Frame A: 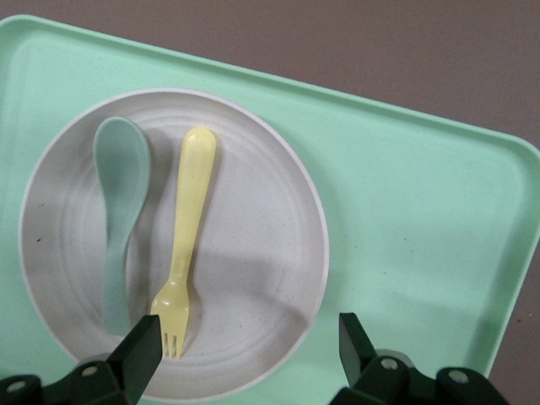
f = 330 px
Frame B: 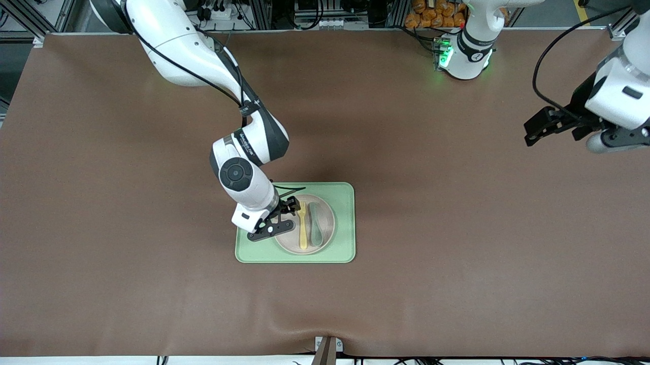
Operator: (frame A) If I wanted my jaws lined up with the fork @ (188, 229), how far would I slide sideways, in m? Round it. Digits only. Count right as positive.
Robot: -0.04
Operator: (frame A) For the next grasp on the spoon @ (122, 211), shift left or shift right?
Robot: left
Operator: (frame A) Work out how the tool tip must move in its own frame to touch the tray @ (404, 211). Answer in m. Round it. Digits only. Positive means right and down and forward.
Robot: (0.10, -0.05, 0.05)
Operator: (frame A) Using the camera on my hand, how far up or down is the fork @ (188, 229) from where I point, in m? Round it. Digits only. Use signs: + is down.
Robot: -0.04
